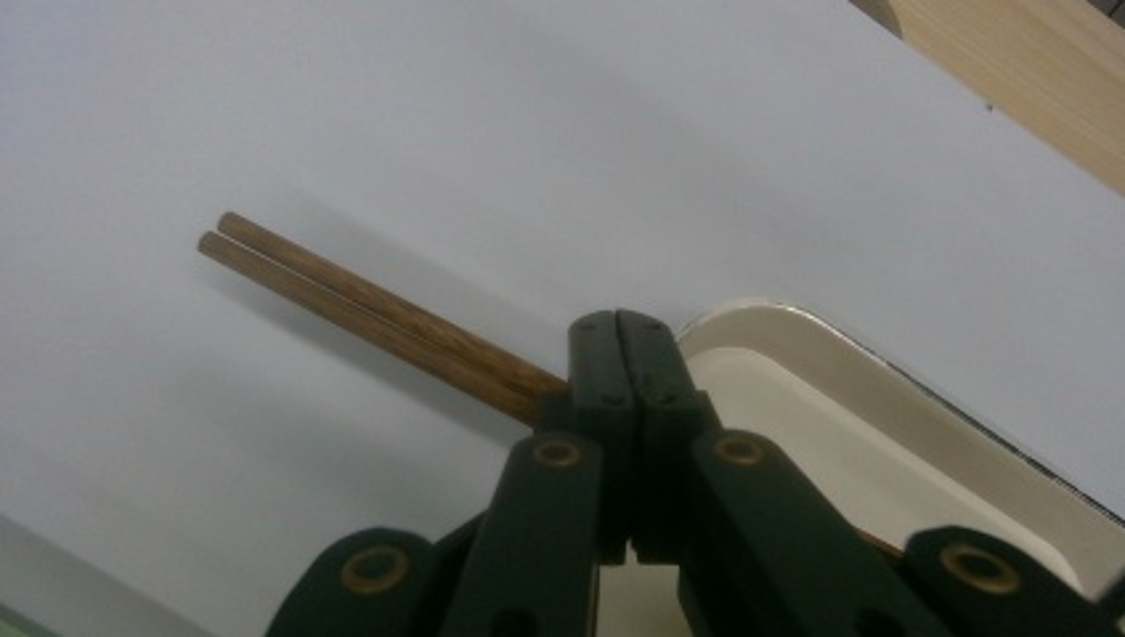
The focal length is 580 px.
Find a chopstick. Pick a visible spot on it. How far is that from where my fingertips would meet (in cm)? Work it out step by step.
Where the fingertips would meet: at (606, 352), depth ~ 11.2 cm
Chopstick: at (370, 311), depth ~ 11.1 cm
Ahead = object depth - fingertip depth = 11.1 - 11.2 = -0.1 cm
Right of the fingertips ~ -4.5 cm
Down from the fingertips ~ -0.8 cm
Straight-line distance = sqrt(ahead**2 + right**2 + down**2) = sqrt((-0.1)**2 + (-4.5)**2 + (-0.8)**2) = 4.6 cm
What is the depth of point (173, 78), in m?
0.13
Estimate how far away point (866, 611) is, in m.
0.05
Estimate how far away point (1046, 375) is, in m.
0.17
